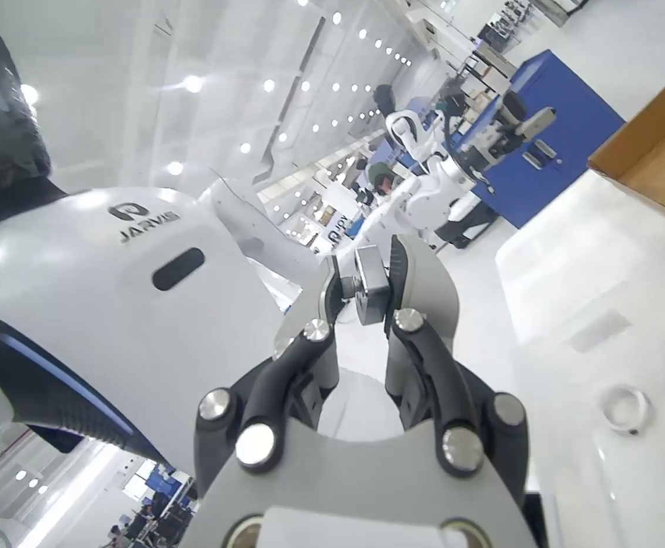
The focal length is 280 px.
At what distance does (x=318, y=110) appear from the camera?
592.4 cm

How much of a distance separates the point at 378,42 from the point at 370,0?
0.779 meters

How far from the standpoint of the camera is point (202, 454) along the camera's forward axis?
0.067m

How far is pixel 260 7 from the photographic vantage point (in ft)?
12.334

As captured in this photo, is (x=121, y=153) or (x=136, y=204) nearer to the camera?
(x=136, y=204)

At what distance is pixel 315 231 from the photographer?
584.4 centimetres

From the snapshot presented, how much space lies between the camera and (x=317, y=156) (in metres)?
6.528

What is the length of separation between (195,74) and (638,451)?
5.086 metres

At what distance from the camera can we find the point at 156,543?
13.040 ft

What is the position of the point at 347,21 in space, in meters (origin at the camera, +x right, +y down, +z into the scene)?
(0.314, -4.961, 5.006)

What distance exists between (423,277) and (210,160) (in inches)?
224.74

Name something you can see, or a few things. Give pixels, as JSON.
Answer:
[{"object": "white ring", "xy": [623, 407]}]

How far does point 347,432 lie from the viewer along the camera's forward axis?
0.362 m

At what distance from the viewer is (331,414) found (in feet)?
1.216

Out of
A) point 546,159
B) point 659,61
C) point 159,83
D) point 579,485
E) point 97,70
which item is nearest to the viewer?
point 579,485

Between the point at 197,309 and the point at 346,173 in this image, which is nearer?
the point at 197,309

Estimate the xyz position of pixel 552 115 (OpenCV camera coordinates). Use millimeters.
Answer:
(310, -222, 344)

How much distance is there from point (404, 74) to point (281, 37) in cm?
304.6
